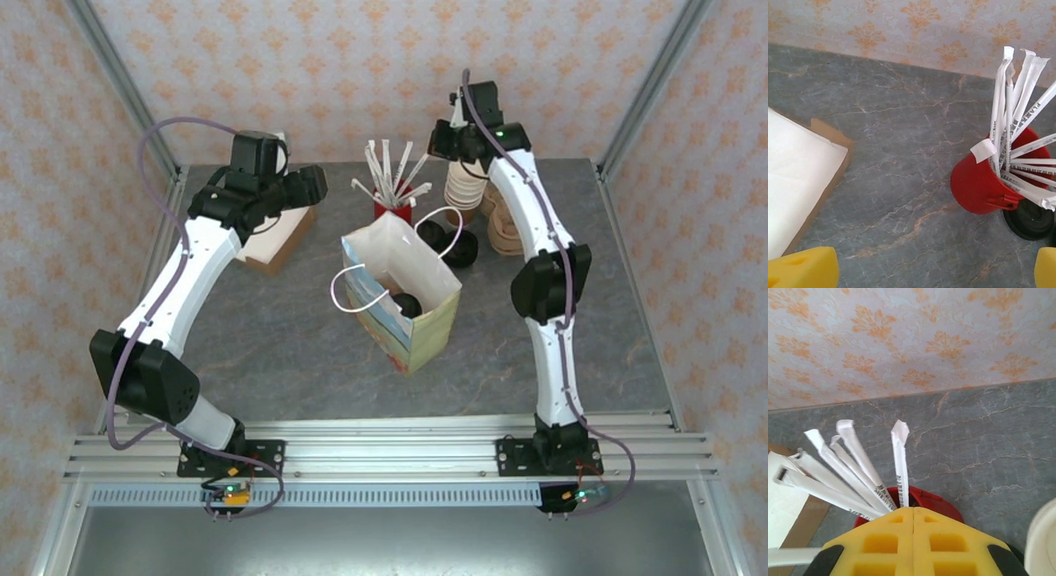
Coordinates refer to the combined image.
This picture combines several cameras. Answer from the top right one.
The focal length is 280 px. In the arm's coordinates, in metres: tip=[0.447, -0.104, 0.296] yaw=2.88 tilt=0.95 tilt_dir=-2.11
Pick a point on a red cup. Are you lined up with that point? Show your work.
Red cup: at (982, 183)
Going straight down, the gripper lands at: (856, 280)
Offset right in the image ≈ 0.132 m
Offset up in the image ≈ 0.108 m
Image right, in the arm's axes = (cos(yaw), sin(yaw)) = (cos(2.88), sin(2.88)) = (-0.966, 0.259)
Image up, in the arm's axes = (-sin(yaw), cos(yaw)) = (-0.259, -0.966)
Move = offset right × image right + offset up × image up = 0.132 × (-0.966, 0.259) + 0.108 × (-0.259, -0.966) = (-0.155, -0.070) m
New position = tip + move = (0.447, -0.104) + (-0.155, -0.070) = (0.292, -0.174) m
Length of the move = √((-0.155)² + (-0.070)²) = 0.170 m
Lined up (within 0.02 m)? 0.170 ≥ 0.02, so no
